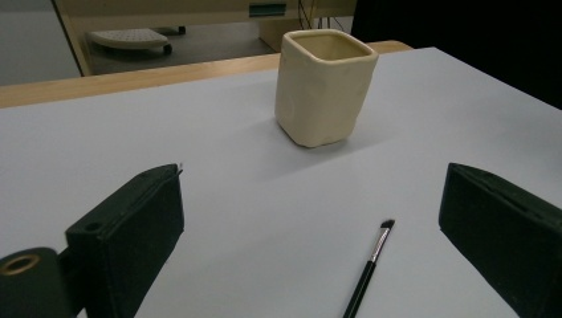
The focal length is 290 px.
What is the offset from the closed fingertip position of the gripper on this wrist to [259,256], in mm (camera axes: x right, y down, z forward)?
(-27, 71, 117)

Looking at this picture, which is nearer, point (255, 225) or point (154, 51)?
point (255, 225)

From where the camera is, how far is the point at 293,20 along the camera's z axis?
1.724 m

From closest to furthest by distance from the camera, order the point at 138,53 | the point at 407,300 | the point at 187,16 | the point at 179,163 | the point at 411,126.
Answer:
the point at 407,300, the point at 179,163, the point at 411,126, the point at 187,16, the point at 138,53

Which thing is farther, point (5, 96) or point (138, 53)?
point (138, 53)

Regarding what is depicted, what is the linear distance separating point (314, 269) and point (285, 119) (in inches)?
6.71

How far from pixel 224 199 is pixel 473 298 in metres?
0.221

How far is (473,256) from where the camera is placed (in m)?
0.081

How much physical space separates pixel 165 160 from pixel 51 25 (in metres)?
1.199

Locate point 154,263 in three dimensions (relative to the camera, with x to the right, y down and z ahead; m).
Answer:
(-0.034, 0.028, 0.076)

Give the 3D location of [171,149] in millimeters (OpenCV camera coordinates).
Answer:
(-119, -11, 311)

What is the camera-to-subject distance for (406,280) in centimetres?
22.9

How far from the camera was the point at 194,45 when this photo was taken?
1935 mm

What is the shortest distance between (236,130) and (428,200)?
0.226 m

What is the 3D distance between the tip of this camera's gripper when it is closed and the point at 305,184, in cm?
18.2

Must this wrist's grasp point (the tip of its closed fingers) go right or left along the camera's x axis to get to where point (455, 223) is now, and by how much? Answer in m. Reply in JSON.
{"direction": "right", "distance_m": 0.044}

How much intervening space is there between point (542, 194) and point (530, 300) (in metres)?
0.354

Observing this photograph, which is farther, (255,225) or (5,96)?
(5,96)

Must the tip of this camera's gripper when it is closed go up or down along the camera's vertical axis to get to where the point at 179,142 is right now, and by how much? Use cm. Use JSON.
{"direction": "up", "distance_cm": 2.6}

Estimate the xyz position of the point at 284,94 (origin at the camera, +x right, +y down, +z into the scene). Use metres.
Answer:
(0.003, -0.072, 0.321)

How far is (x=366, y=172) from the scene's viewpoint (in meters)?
0.318

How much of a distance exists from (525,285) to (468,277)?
20.9cm

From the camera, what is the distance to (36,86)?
0.401 m

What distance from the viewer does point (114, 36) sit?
162.9 centimetres

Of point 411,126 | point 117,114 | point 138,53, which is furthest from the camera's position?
point 138,53

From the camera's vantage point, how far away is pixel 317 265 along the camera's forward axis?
230mm

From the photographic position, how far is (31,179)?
0.852 feet
